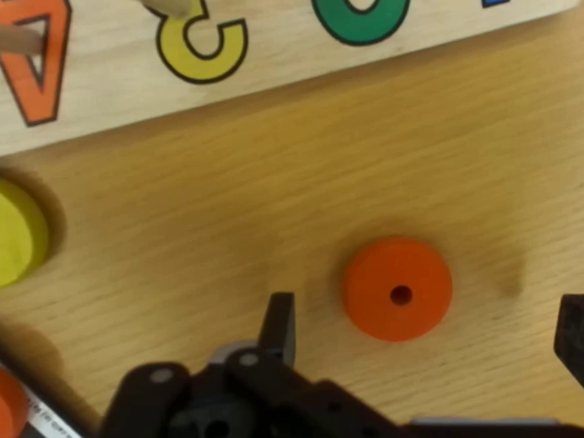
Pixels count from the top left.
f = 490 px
Measure the width of the orange circle at <373, 283> from the image. [millimetres]
about 37 mm
How far away from the viewer does the orange circle at <373, 283> sit, in millimetres?
about 160 mm
